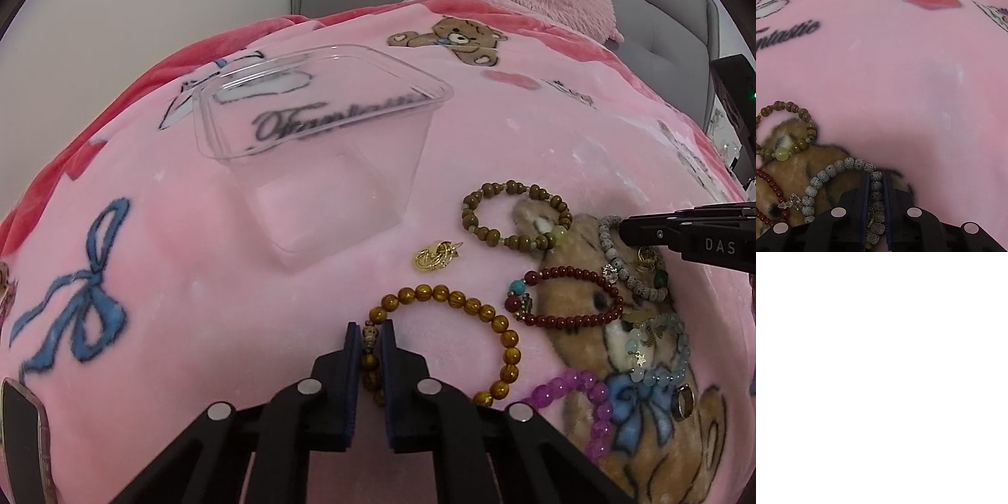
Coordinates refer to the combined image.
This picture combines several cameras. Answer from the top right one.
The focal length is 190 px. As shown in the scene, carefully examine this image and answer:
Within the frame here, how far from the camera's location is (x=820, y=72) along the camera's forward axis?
167mm

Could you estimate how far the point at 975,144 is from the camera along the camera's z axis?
12.5 centimetres

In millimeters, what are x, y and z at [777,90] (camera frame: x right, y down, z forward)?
(-107, -38, 167)

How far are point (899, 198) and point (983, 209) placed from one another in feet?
0.21

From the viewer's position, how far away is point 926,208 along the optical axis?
0.11 metres

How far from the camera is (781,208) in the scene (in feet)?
0.38

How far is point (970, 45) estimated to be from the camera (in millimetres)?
166

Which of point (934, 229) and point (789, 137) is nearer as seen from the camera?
point (934, 229)

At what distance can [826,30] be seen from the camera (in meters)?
0.19

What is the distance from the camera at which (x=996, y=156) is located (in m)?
0.12

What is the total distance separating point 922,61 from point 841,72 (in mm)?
74

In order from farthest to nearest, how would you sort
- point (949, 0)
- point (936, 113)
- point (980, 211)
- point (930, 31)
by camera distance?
point (949, 0)
point (930, 31)
point (936, 113)
point (980, 211)

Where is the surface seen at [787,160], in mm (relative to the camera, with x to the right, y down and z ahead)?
(-76, 28, 133)

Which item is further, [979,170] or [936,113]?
[936,113]

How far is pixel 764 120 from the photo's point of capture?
0.15 meters

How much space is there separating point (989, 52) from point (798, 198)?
0.728 ft

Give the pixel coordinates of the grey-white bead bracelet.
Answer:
(827, 175)

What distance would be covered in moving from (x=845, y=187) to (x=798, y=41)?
179mm
